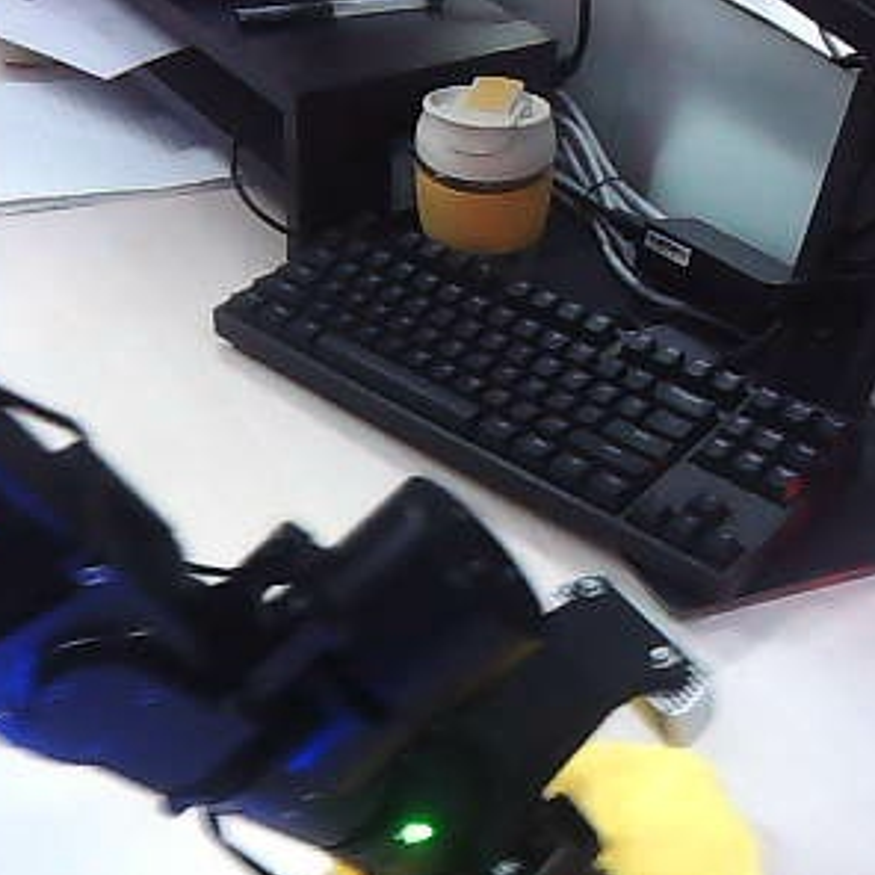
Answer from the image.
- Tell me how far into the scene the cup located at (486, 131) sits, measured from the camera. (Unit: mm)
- Along the camera's viewing axis, the cup located at (486, 131) is 790 mm out.
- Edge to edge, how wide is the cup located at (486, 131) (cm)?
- The width of the cup located at (486, 131) is 8.3 cm.
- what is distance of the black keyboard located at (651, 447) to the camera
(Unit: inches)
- The distance between the lens and the black keyboard located at (651, 447) is 27.3 in.
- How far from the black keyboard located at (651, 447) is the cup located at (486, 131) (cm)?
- Taking depth into account, the cup located at (486, 131) and the black keyboard located at (651, 447) are 23.4 cm apart.
